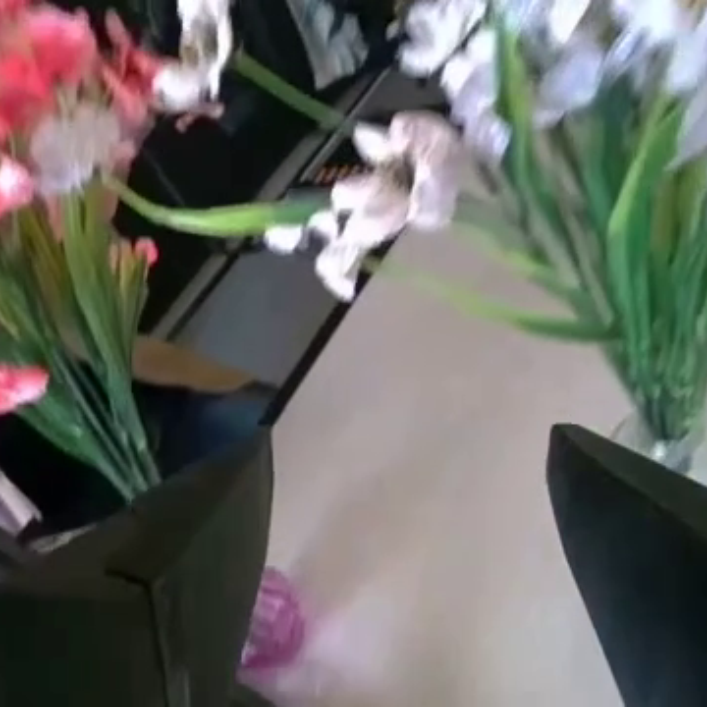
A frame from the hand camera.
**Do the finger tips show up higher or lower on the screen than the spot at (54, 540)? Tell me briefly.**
The finger tips are higher in the picture.

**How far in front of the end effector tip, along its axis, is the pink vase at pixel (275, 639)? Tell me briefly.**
Something like 220 mm.

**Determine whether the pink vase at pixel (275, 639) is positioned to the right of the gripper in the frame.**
No

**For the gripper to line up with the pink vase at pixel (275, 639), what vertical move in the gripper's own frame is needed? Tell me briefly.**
That's 259 mm down, gripper frame.

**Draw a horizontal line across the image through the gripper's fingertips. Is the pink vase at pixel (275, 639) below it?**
Yes.

